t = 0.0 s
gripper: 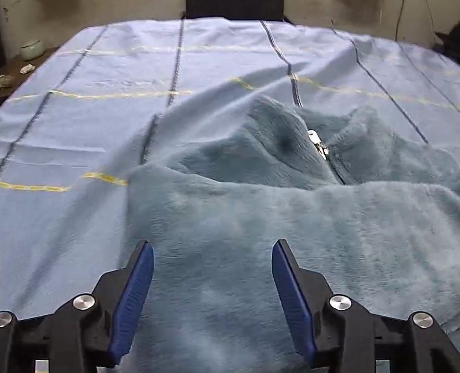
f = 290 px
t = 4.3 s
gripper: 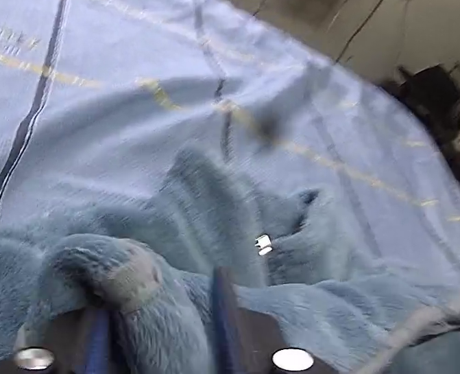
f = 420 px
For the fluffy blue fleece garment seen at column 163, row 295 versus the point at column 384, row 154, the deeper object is the point at column 384, row 154.
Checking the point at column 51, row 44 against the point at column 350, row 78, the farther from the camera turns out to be the point at column 350, row 78.
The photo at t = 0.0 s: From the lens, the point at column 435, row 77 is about 462 mm away.
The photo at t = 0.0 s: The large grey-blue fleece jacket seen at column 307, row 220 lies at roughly 179 mm from the camera.
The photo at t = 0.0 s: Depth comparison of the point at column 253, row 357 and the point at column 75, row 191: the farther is the point at column 75, row 191.
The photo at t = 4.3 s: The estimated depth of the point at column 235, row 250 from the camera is 229 mm.
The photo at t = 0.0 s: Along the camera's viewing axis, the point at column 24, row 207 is 204 mm out.
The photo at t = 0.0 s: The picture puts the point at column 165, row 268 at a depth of 159 mm.
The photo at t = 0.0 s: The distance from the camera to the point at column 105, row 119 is 293 mm.
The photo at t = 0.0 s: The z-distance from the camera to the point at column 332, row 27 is 1206 mm.
